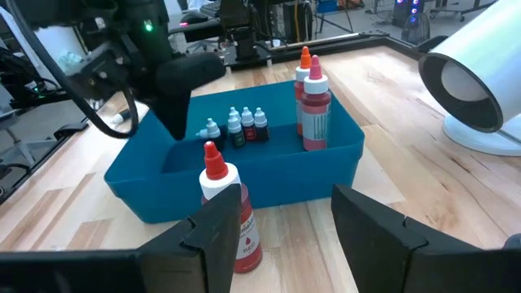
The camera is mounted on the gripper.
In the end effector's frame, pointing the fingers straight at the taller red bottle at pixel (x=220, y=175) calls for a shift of 1.5 inches left and 0.9 inches down.
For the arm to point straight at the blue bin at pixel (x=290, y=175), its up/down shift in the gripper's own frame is 2.3 inches down.
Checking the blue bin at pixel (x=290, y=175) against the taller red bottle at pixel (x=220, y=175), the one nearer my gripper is the taller red bottle.
